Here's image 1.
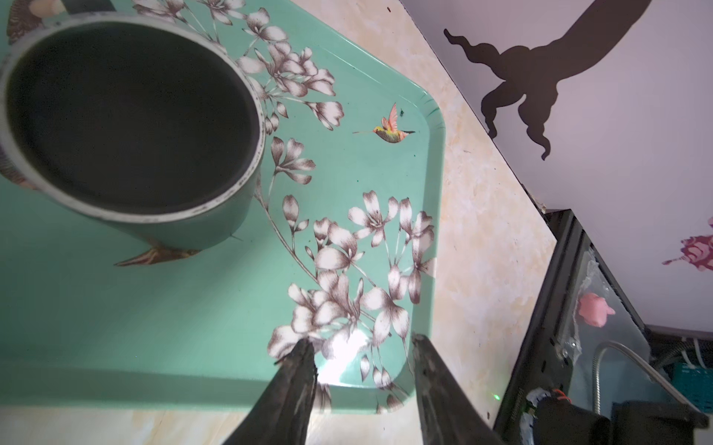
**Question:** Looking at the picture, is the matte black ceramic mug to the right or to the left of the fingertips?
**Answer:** left

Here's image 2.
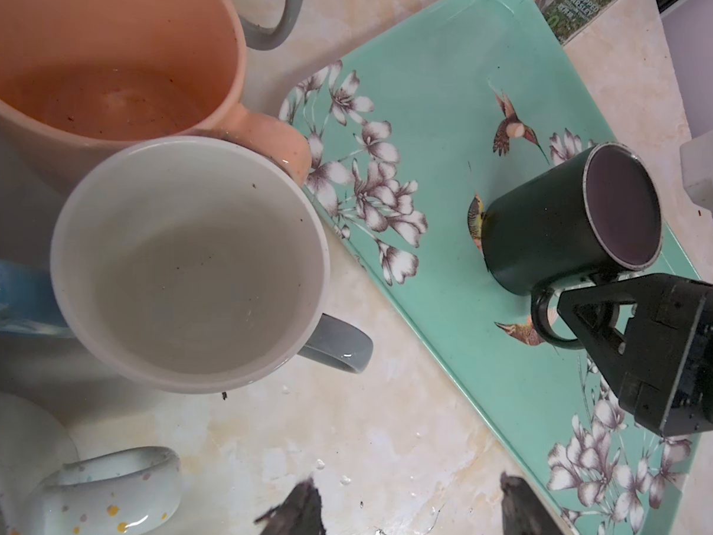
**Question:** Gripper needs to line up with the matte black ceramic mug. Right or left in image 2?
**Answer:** right

